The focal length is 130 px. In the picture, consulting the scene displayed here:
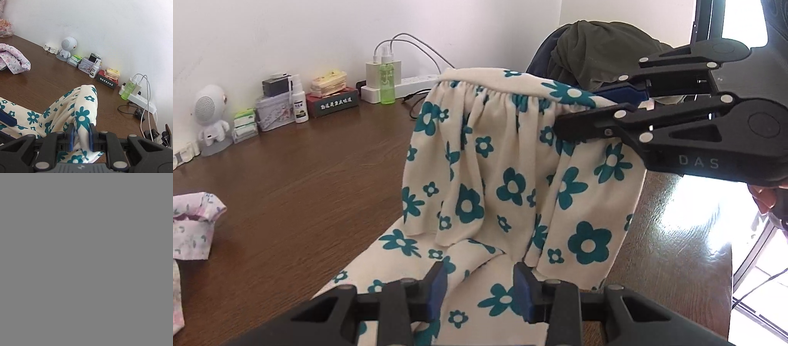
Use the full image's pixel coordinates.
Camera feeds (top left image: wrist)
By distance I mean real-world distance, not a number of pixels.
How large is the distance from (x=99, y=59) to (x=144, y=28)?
300mm

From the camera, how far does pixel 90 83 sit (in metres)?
0.597

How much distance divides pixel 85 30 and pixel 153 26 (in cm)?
36.9

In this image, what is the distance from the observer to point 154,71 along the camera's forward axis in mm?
662

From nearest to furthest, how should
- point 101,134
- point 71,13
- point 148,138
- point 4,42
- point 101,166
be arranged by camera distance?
point 101,166 < point 101,134 < point 148,138 < point 4,42 < point 71,13

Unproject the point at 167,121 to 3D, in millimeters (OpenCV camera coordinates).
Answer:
(525, 217, 719)

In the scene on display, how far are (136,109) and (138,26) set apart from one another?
0.421m

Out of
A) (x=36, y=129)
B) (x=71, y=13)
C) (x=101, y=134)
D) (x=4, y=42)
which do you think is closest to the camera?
(x=101, y=134)

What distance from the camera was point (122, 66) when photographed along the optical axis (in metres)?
0.705

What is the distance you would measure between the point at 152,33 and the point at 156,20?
8.1 centimetres

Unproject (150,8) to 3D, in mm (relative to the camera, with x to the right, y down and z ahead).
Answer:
(337, -409, 553)

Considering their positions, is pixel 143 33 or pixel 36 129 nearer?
pixel 36 129

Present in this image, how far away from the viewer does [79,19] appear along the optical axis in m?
0.675

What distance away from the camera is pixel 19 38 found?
74.9 cm

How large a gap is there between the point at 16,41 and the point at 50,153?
31.05 inches

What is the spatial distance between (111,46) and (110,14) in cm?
17.5

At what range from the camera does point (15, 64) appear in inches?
15.23

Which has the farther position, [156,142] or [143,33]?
[143,33]

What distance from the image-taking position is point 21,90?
34.5 cm

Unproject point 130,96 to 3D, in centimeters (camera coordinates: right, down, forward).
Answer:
(21.0, 4.7, 60.8)

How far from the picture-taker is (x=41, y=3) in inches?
26.96

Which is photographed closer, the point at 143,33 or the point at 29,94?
the point at 29,94

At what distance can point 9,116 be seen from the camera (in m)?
0.195
